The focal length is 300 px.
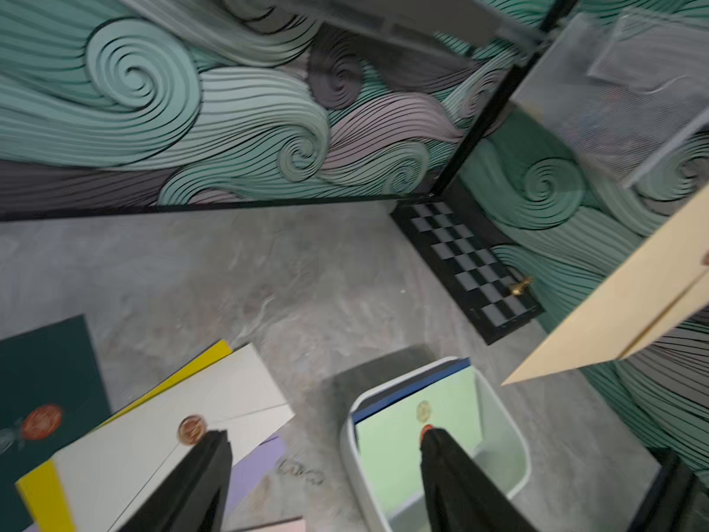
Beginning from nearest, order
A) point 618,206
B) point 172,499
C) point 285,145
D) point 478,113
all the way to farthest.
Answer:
point 172,499 → point 285,145 → point 618,206 → point 478,113

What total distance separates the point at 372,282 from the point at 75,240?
1.587 ft

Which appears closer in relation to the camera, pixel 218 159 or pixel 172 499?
pixel 172 499

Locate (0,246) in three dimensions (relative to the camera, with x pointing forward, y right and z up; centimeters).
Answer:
(35.0, -47.0, 2.5)

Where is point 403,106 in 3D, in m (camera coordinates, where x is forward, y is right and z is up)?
(0.669, 0.104, 0.326)

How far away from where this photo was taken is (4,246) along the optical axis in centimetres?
35.2

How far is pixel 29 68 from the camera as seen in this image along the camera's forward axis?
32.4 centimetres

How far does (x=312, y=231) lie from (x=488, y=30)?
40.0 cm

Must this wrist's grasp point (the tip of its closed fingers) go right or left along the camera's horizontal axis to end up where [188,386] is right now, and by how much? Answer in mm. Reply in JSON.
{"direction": "left", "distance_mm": 195}

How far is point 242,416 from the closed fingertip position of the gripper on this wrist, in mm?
312

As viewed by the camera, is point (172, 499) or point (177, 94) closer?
point (172, 499)

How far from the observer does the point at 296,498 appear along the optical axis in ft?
1.076

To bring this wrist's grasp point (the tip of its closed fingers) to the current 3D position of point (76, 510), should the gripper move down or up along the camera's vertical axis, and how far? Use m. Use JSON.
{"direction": "down", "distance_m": 0.161}

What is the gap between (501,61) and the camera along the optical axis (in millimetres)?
718

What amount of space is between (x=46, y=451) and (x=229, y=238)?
0.340 m

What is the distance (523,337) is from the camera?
2.197 feet

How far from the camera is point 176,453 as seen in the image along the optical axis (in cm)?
30.4

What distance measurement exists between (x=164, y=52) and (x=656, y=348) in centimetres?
97.0

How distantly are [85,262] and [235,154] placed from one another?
11.34 inches

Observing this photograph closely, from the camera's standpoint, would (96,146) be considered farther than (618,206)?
No

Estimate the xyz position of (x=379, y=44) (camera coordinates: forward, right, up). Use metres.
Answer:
(0.541, 0.042, 0.367)

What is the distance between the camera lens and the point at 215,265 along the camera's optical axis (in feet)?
1.531

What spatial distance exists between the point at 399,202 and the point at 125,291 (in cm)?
57.6

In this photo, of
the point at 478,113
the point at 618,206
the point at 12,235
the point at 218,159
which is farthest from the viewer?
the point at 478,113

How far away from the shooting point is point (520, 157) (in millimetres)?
768

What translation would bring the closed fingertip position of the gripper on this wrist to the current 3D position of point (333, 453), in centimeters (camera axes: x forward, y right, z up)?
(28.0, -1.9, -17.1)

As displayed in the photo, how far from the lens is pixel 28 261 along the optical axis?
0.354 meters
